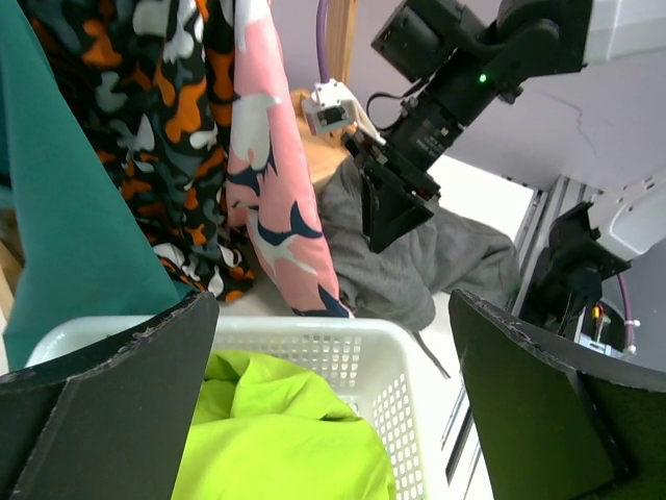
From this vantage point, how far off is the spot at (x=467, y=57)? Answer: 0.304 meters
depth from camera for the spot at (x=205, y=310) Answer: 0.140 meters
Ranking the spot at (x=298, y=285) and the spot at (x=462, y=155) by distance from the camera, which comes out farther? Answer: The spot at (x=462, y=155)
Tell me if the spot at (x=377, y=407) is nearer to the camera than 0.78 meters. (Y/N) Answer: Y
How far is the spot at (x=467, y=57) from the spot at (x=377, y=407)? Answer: 0.323 meters
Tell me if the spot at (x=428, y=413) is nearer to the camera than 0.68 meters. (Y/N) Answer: Y
